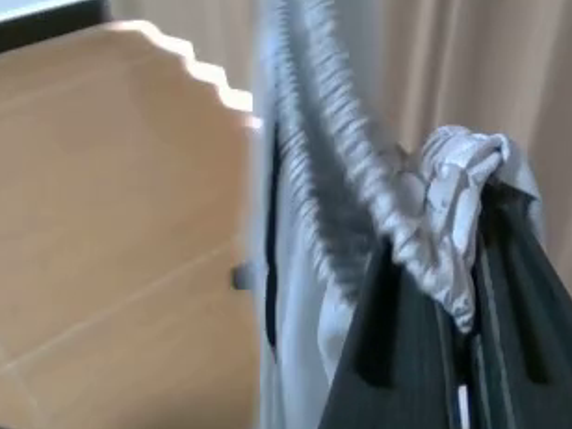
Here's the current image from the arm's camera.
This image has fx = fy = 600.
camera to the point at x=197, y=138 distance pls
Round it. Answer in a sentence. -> It's roughly 1.6 m from the lens.
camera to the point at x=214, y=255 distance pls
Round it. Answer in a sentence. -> It's roughly 1.3 m from the lens.
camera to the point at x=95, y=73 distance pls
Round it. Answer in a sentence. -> It's roughly 1.8 m from the lens.
